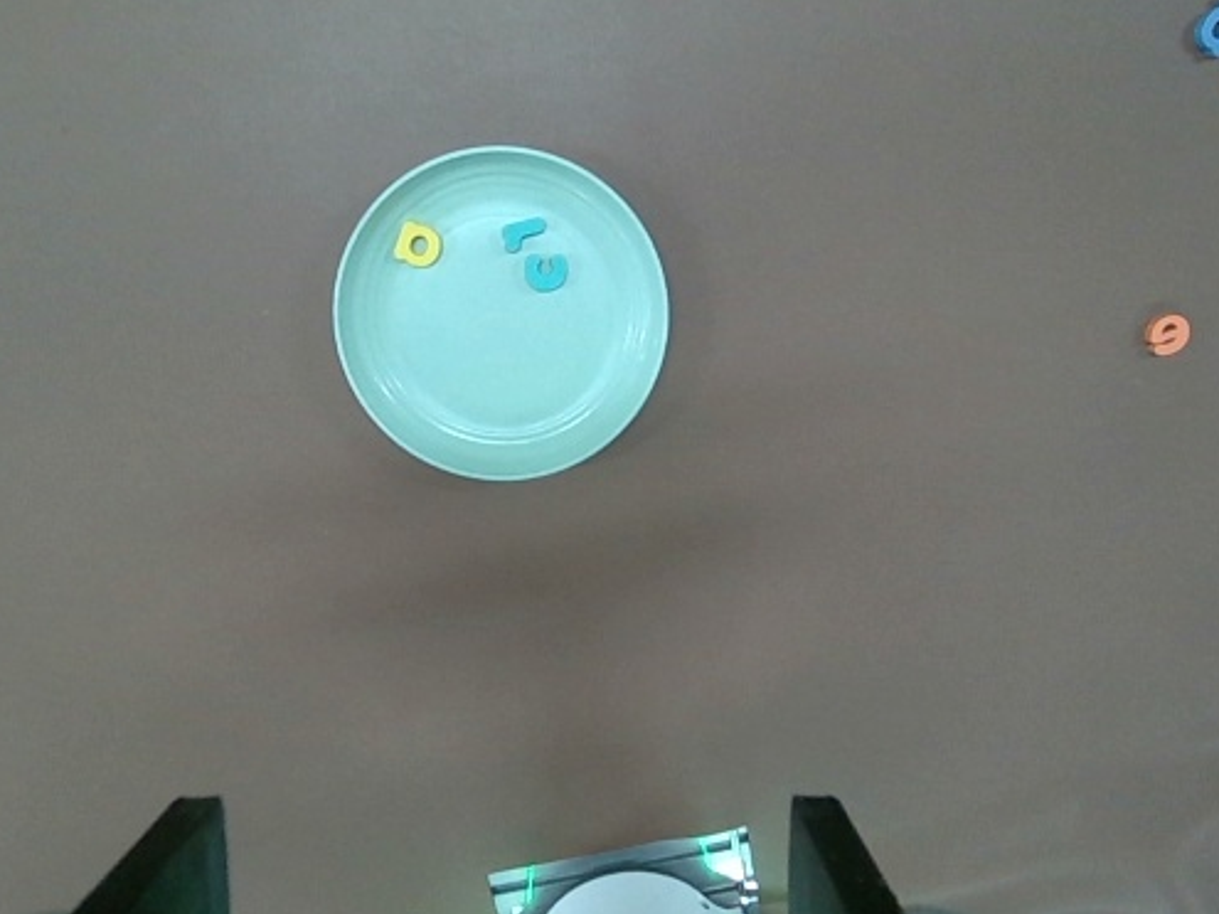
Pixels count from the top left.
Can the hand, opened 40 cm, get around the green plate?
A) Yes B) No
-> A
